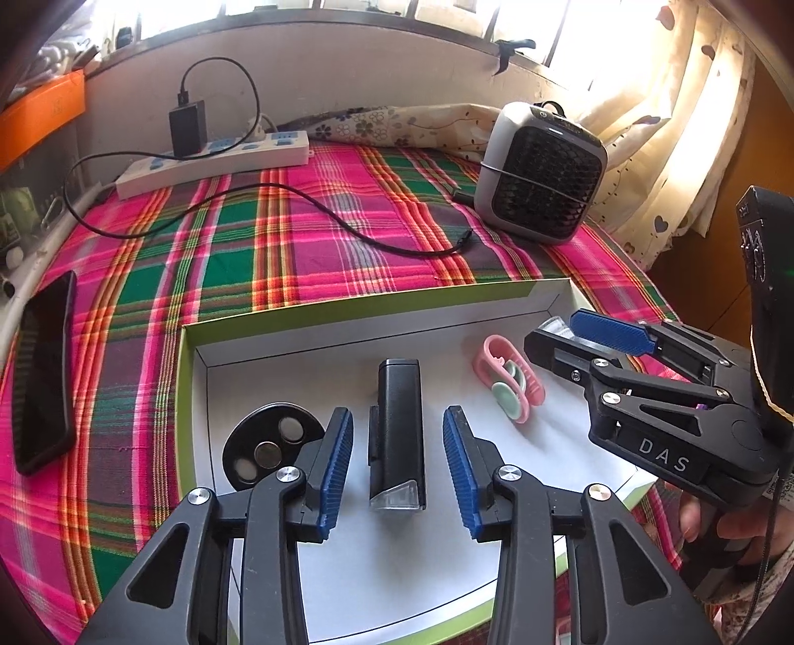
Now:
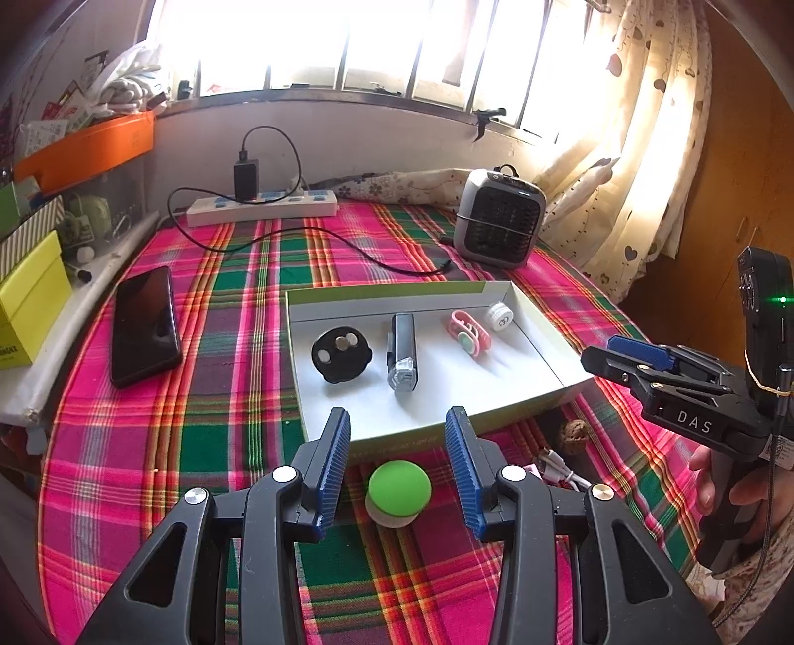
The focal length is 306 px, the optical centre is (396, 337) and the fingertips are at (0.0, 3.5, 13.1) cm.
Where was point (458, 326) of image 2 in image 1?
[493, 368]
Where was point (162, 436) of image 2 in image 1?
[76, 559]
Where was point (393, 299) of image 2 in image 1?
[385, 318]
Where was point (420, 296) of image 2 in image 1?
[430, 310]
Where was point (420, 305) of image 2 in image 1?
[430, 322]
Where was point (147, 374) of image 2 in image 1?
[49, 458]
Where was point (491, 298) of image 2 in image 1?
[538, 303]
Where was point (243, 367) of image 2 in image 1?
[143, 459]
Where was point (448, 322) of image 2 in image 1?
[476, 358]
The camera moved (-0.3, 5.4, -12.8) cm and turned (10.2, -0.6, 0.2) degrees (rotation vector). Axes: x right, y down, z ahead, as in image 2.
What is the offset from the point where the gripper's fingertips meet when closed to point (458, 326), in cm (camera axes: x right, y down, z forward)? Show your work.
Match in image 1: (493, 368)
Lens distortion: small
Without the rotation = (493, 368) rotated by (-10.2, 0.6, -0.2) degrees = (500, 425)
Shift in y = 425 - 326 = 99 px
Pixels from centre = 425 - 337 = 88 px
Depth = (focal length * move down - pixels from centre * move ahead) / shift = (306 * 5.4 - 88 * (-12.8)) / 99 = (1652.4 - (-1126.4)) / 99 = 2778.8 / 99 = 28.1 cm
Right of the camera = (x - centre x) * depth / focal length = (458 - 396) * 28.1 / 306 = 5.7 cm
Down from the camera = (y - centre y) * depth / focal length = (326 - 337) * 28.1 / 306 = -1.0 cm
Offset = (right, down, depth) - fingertips = (5.7, -1.0, 28.1) - (0.0, 3.5, 13.1) = (5.7, -4.5, 15.0) cm
Would closing now pinch that exact spot? no
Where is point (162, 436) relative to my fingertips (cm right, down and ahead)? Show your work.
Match in image 1: (76, 559)
Lens distortion: too large to triangulate
Estimated depth ~ 16.0 cm
Right of the camera ~ -16.4 cm
Down from the camera ~ 7.0 cm
Offset = (right, down, depth) - fingertips = (-16.4, 7.0, 16.0) - (0.0, 3.5, 13.1) = (-16.4, 3.5, 2.9) cm
Would closing now pinch that exact spot? no
